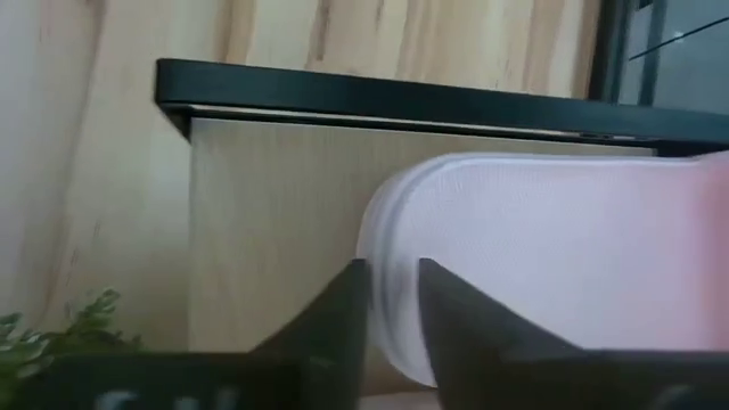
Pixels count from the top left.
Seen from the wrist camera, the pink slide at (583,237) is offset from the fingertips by 6 centimetres to the right.
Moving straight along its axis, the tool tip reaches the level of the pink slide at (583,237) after 1 centimetre.
